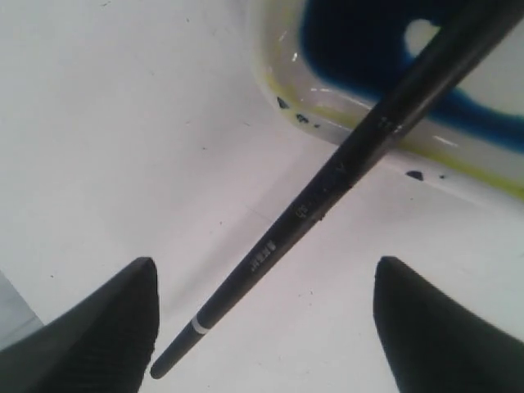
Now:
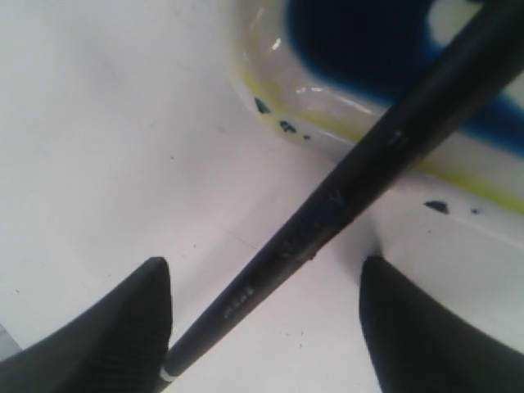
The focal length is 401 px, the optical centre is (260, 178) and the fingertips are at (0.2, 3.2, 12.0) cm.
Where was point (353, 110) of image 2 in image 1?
[352, 104]
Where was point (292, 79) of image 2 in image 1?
[306, 83]
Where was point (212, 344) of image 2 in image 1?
[239, 294]
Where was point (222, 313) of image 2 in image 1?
[250, 267]
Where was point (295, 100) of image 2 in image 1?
[309, 98]
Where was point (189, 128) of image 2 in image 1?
[218, 123]
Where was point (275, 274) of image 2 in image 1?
[293, 232]
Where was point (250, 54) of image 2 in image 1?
[273, 64]
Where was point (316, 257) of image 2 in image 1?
[325, 218]
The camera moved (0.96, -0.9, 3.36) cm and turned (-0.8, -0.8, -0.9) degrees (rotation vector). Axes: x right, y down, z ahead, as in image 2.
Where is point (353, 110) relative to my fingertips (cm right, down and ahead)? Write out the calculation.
In image 1: (352, 104)
Lens distortion: small, but the point shifts too little to triangulate reliably
Depth by eye ≈ 10.3 cm
Right of the camera = (x − centre x) × depth ÷ focal length = (353 − 260) × 10.3 ÷ 401 = 2.4 cm
Down from the camera = (y − centre y) × depth ÷ focal length = (110 − 178) × 10.3 ÷ 401 = -1.7 cm
Offset = (right, down, depth) − fingertips = (2.4, -1.7, 10.3) − (0.2, 3.2, 12.0) = (2.2, -4.9, -1.7) cm
Between the fingers? no
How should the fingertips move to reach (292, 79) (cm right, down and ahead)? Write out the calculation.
In image 1: (306, 83)
Lens distortion: small
Without the rotation = (306, 83) rotated by (0.8, 0.8, 0.9) degrees = (313, 78)
Disparity in x = 313 − 292 = 21 px
Pixels from centre = 313 − 260 = 53 px
Depth = (focal length × move right − pixels from centre × move ahead) ÷ disparity = (401 × 0.96 − 53 × 3.36) ÷ 21 = (384.96 − 178.08) ÷ 21 = 206.88 ÷ 21 = 9.9 cm
Right of the camera = (x − centre x) × depth ÷ focal length = (292 − 260) × 9.9 ÷ 401 = 0.8 cm
Down from the camera = (y − centre y) × depth ÷ focal length = (79 − 178) × 9.9 ÷ 401 = -2.4 cm
Offset = (right, down, depth) − fingertips = (0.8, -2.4, 9.9) − (0.2, 3.2, 12.0) = (0.6, -5.6, -2.1) cm
Between the fingers? no
